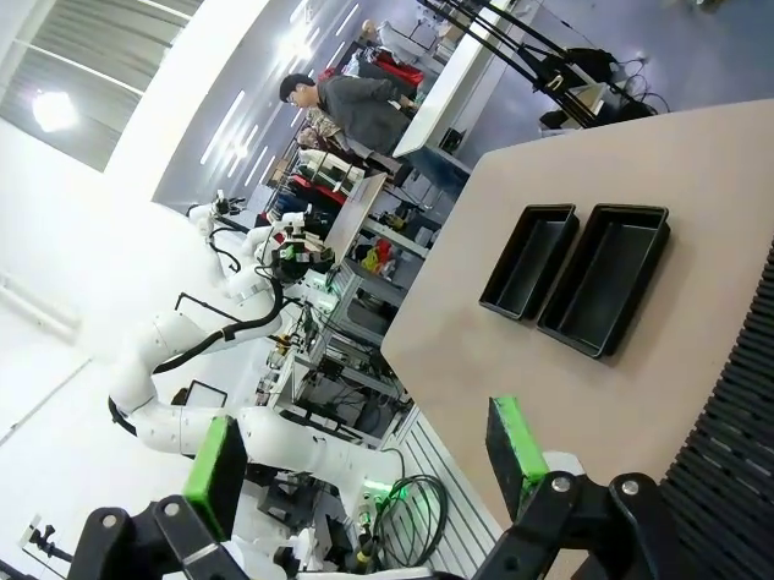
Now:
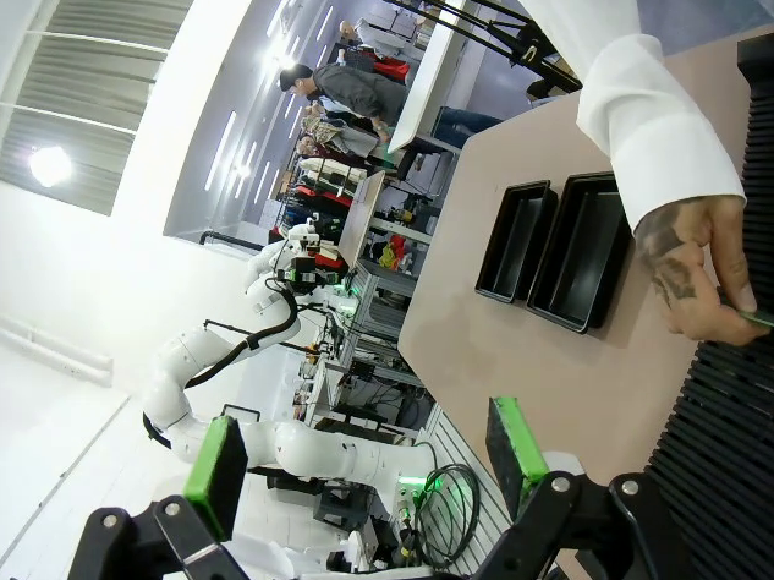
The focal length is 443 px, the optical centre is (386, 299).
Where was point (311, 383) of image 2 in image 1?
[277, 373]
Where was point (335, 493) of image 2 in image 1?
[282, 487]
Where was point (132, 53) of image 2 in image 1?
[155, 13]
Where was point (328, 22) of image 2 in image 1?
[350, 19]
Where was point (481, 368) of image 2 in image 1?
[474, 381]
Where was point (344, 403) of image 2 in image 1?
[305, 398]
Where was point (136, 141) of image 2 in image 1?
[141, 102]
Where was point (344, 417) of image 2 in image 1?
[304, 413]
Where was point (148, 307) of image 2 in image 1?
[124, 271]
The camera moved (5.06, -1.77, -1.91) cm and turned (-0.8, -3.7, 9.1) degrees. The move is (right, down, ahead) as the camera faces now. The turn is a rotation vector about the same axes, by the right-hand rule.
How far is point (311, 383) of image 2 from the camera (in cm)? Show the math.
Match in image 1: (277, 373)
Lens distortion: small
Corrected for the turn = (277, 373) rotated by (0.8, 3.7, -9.1) degrees = (319, 380)
Shift in x = 319 − 311 = 8 px, too small to triangulate
Depth ≈ 272.0 cm
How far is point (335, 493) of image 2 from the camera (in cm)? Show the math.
Match in image 1: (282, 487)
Lens distortion: too large to triangulate
Depth ≈ 356.8 cm
